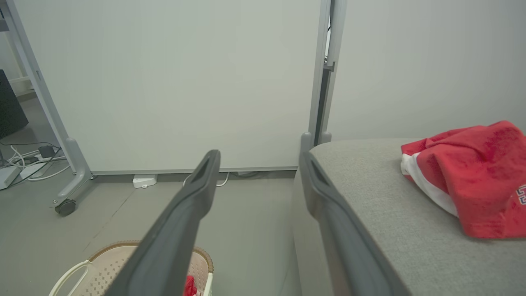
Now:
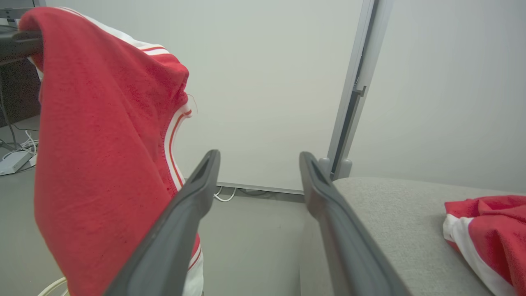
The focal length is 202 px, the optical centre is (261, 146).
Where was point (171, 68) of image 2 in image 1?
moved
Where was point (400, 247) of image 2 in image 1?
[366, 185]
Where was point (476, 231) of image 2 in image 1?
[421, 159]
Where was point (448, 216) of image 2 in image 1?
[404, 155]
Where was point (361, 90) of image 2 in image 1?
[331, 66]
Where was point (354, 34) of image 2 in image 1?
[318, 14]
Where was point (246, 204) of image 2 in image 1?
[240, 186]
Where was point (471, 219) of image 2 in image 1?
[418, 153]
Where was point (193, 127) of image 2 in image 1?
[180, 119]
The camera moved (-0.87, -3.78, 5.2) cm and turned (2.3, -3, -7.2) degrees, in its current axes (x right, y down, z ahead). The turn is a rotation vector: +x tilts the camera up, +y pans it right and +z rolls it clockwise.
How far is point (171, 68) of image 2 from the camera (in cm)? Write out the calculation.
Same point in image 1: it moved, so can't triangulate
Estimated depth ≈ 19.9 cm
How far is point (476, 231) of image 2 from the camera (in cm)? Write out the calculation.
Same point in image 1: (421, 159)
Lens distortion: too large to triangulate
Estimated depth ≈ 21.2 cm
